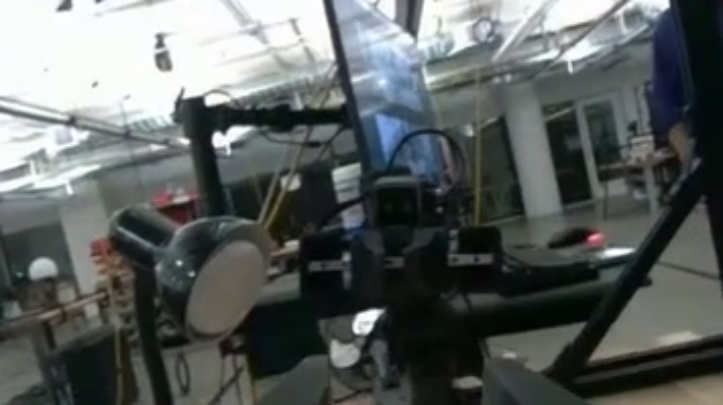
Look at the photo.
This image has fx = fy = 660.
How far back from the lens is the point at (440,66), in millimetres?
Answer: 4317 mm from the camera.
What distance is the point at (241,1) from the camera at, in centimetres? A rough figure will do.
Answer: The depth is 414 cm.
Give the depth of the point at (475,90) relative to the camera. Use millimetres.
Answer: 4299 mm from the camera.
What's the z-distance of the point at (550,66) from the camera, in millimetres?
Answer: Roughly 4303 mm from the viewpoint.
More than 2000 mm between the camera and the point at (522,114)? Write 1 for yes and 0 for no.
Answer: 1
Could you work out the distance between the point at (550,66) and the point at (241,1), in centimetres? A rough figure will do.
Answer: Roughly 197 cm in a straight line.
